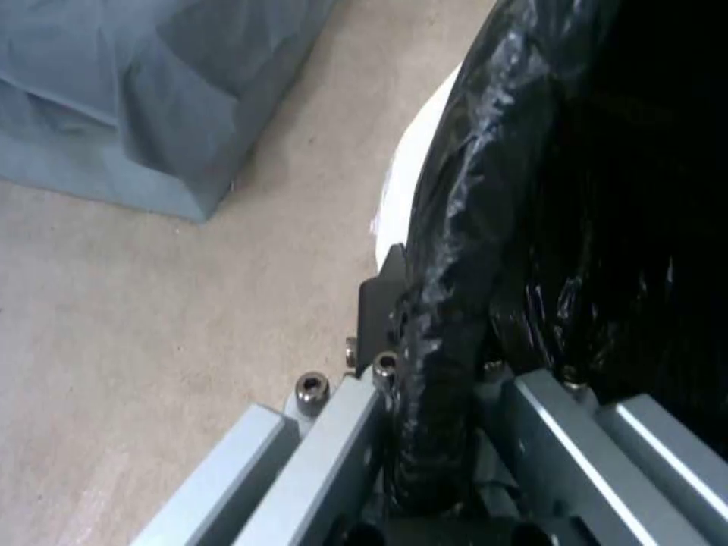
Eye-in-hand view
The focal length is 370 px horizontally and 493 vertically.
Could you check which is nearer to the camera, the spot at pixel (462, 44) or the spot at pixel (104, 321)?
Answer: The spot at pixel (104, 321).
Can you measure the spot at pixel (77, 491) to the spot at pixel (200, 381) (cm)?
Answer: 20.1 cm.
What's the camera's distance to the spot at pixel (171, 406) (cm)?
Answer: 56.5 cm.
